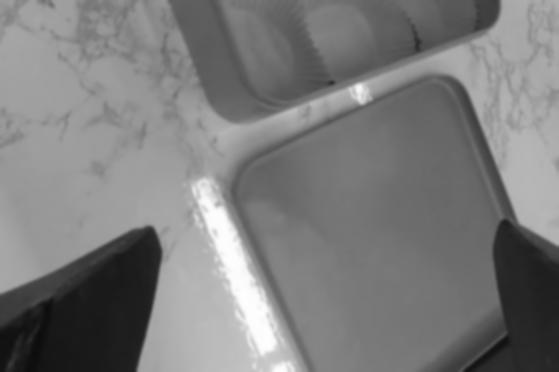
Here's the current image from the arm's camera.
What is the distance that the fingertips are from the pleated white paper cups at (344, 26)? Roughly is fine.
10 inches
